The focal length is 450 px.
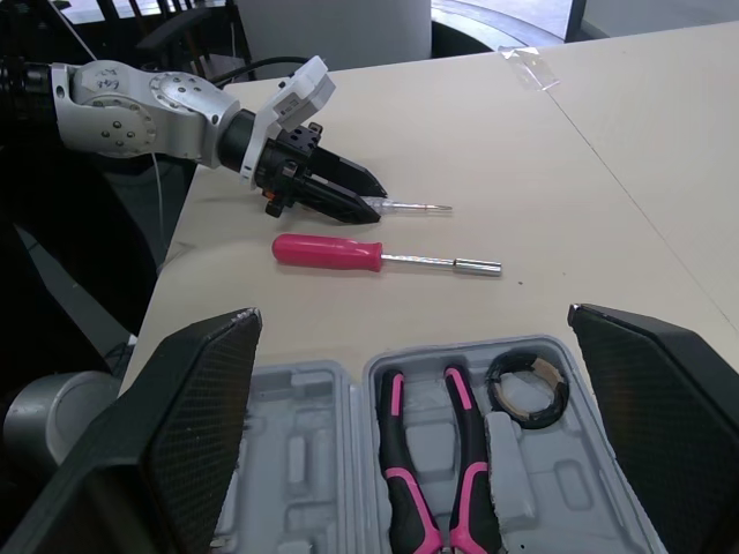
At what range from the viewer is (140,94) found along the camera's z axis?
0.336 meters

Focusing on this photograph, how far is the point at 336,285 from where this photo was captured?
13.54 inches

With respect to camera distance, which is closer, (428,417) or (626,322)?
(626,322)

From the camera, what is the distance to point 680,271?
0.324m

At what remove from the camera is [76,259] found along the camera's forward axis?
2.869 feet

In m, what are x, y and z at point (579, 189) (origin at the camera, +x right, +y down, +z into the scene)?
(0.183, -0.080, 0.400)

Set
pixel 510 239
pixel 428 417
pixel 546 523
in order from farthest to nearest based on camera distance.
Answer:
pixel 510 239
pixel 428 417
pixel 546 523

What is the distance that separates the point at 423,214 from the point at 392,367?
169 mm

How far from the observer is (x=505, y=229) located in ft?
1.220

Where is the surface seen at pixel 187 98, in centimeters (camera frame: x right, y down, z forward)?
(-14.3, -14.1, 35.0)

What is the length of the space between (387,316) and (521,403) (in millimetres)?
106

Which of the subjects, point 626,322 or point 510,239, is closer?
point 626,322

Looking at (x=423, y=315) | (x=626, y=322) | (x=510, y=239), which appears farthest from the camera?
(x=510, y=239)

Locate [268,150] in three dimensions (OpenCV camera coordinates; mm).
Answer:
(-82, -103, 359)

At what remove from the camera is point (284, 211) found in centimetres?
41.1

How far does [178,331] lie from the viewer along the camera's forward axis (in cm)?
7.9

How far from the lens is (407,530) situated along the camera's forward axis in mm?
203

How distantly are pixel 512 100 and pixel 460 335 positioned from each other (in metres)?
0.349

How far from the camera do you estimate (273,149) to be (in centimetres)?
35.9

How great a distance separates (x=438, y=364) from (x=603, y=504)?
107mm

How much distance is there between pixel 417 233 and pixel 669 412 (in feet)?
1.028

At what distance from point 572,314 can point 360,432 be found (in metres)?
0.167

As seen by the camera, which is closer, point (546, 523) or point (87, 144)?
point (546, 523)
